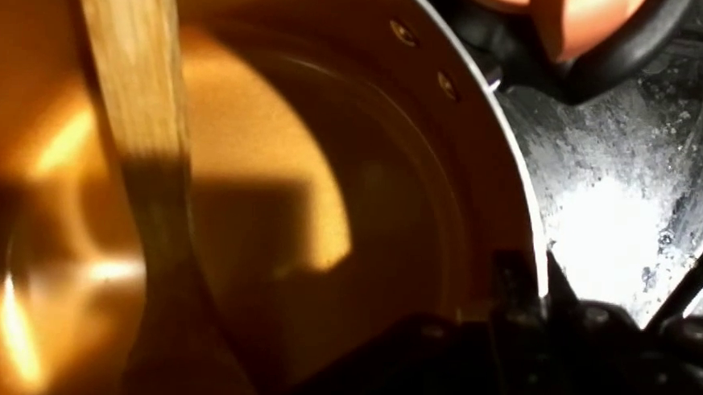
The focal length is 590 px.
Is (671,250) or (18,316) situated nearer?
(18,316)

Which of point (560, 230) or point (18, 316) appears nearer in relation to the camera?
point (18, 316)

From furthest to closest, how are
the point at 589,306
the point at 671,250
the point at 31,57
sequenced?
the point at 671,250
the point at 31,57
the point at 589,306

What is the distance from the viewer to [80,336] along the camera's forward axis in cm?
21.9

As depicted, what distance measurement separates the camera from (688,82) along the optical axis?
11.12 inches

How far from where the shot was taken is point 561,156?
0.284m

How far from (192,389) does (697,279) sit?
0.235 m

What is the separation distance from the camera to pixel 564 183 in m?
0.283

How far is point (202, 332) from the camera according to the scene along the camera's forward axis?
0.215 meters

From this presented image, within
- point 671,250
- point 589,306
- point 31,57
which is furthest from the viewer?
point 671,250

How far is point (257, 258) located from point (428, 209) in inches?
2.50

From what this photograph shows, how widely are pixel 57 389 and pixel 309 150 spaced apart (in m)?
0.121

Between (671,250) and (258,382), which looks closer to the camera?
(258,382)

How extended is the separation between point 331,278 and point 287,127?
0.055m

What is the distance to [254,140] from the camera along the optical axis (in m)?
0.210

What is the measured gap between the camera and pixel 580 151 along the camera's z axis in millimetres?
284

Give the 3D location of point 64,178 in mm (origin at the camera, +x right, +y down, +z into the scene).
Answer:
(-101, -6, 221)

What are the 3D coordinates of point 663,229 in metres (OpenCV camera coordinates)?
(0.154, 0.016, 0.278)

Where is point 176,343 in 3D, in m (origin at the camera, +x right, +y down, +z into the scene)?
(-0.062, 0.053, 0.216)

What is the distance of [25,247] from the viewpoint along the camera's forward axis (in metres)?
0.218

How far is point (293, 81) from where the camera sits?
204 mm

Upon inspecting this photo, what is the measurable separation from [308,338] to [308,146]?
6.8 centimetres

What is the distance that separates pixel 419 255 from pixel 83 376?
0.126m
